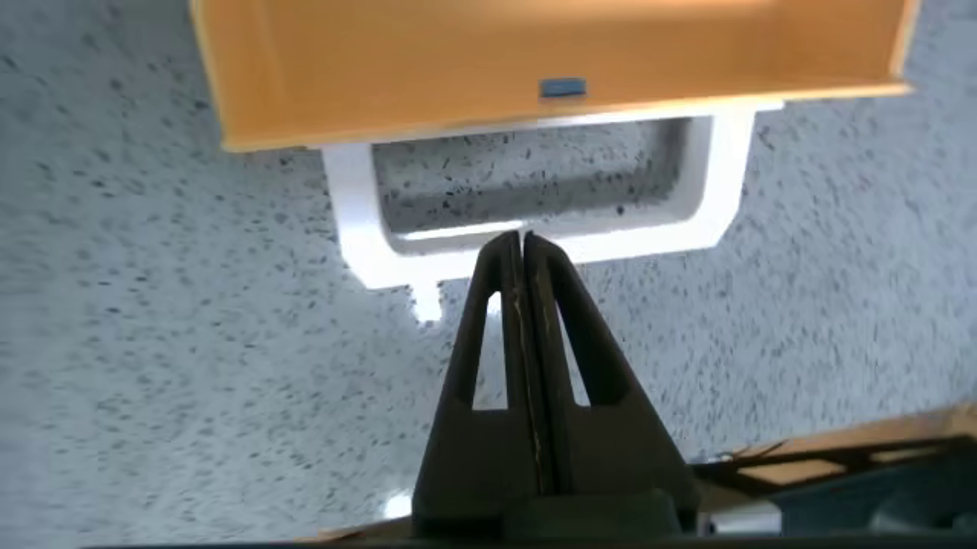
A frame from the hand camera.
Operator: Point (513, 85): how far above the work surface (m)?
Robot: 0.000 metres.
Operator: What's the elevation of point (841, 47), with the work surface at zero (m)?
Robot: 0.044 metres.
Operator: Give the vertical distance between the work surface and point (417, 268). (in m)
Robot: 0.036 metres.
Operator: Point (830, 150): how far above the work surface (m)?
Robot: 0.000 metres.
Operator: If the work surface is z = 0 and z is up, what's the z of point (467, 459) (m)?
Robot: 0.143 metres.
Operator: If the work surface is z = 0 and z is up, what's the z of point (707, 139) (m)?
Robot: 0.034 metres.
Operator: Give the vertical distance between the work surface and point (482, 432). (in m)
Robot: 0.139 metres.
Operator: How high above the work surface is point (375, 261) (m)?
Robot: 0.036 metres.
